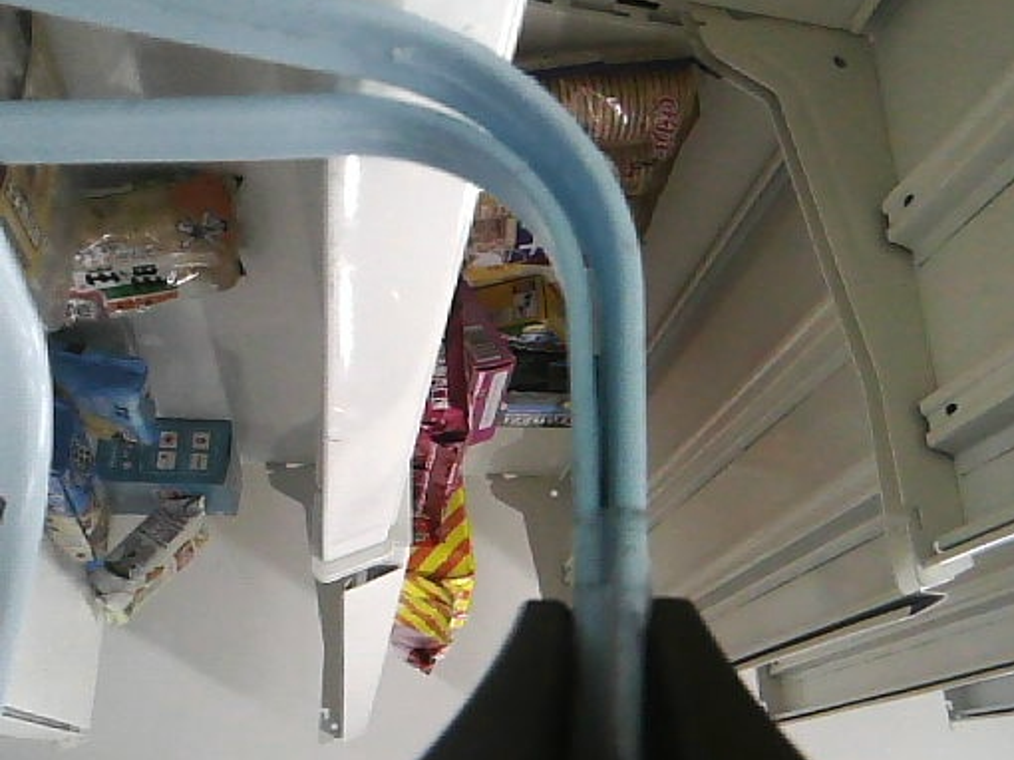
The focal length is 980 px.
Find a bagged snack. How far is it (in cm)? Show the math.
Pixel: (166, 542)
Edge pixels: (129, 533), (170, 576)
Size in the image = √((170 − 129)² + (576 − 533)²) = 59 px
Actual size ≈ 7.0 cm
Distance from the camera = focal length × actual size / size in the image = 980 × 7.0 / 59 = 116.3 cm
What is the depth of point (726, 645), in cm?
79.3
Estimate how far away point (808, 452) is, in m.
0.659
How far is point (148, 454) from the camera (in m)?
1.088
